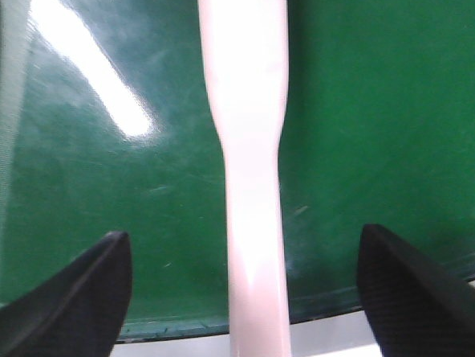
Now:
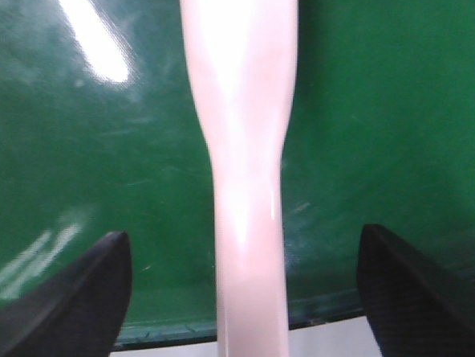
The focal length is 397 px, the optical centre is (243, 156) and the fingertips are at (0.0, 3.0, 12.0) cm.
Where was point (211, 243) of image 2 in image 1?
[223, 243]
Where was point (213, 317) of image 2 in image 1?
[225, 313]
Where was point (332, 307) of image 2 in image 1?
[331, 305]
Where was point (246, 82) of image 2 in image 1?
[250, 90]
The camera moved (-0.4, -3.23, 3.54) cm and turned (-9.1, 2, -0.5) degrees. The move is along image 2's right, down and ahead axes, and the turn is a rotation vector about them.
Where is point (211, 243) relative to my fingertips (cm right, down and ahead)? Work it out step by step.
Match in image 1: (223, 243)
Lens distortion: small
Corrected for the turn = (223, 243) rotated by (9.1, -2, 0.5) degrees = (209, 179)
Parallax in y = 179 - 243 = -64 px
Pixels from centre = 179 - 156 = 23 px
Depth = (focal length * move down - pixels from centre * move ahead) / parallax = (397 * (-3.23) - 23 * 3.54) / (-64) = (-1282.31 - 81.42) / (-64) = -1363.73 / (-64) = 21.3 cm
Right of the camera = (x - centre x) * depth / focal length = (211 - 243) * 21.3 / 397 = -1.7 cm
Down from the camera = (y - centre y) * depth / focal length = (243 - 156) * 21.3 / 397 = 4.7 cm
Offset = (right, down, depth) - fingertips = (-1.7, 4.7, 21.3) - (0.0, 3.0, 12.0) = (-1.7, 1.7, 9.3) cm
Between the fingers? no
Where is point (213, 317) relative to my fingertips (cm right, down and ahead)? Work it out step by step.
Match in image 1: (225, 313)
Lens distortion: small
Corrected for the turn = (225, 313) rotated by (9.1, -2, 0.5) degrees = (211, 244)
Parallax in y = 244 - 317 = -73 px
Pixels from centre = 244 - 156 = 88 px
Depth = (focal length * move down - pixels from centre * move ahead) / parallax = (397 * (-3.23) - 88 * 3.54) / (-73) = (-1282.31 - 311.52) / (-73) = -1593.83 / (-73) = 21.8 cm
Right of the camera = (x - centre x) * depth / focal length = (213 - 243) * 21.8 / 397 = -1.6 cm
Down from the camera = (y - centre y) * depth / focal length = (317 - 156) * 21.8 / 397 = 8.8 cm
Offset = (right, down, depth) - fingertips = (-1.6, 8.8, 21.8) - (0.0, 3.0, 12.0) = (-1.6, 5.8, 9.8) cm
Between the fingers? no
